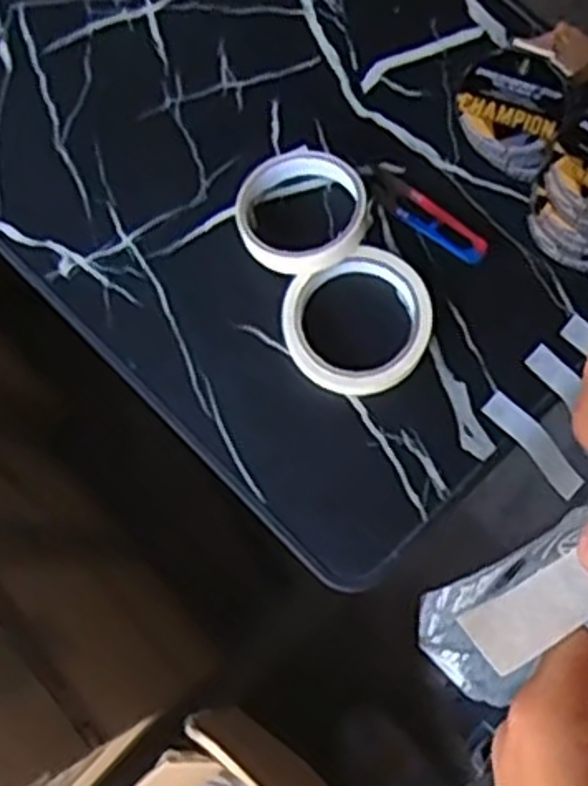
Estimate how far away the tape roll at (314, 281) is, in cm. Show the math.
Opposite edges: (281, 321), (434, 321)
Physical size ≈ 10.2 cm
Apparent size = 434 - 281 = 153 px
Focal length ≈ 940 px
Distance from the camera = focal length · physical size / apparent size = 940 · 10.2 / 153 = 62.7 cm
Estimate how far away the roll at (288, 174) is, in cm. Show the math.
Opposite edges: (234, 211), (368, 211)
Physical size ≈ 9.0 cm
Apparent size = 368 - 234 = 134 px
Distance from the camera = focal length · physical size / apparent size = 940 · 9.0 / 134 = 63.1 cm
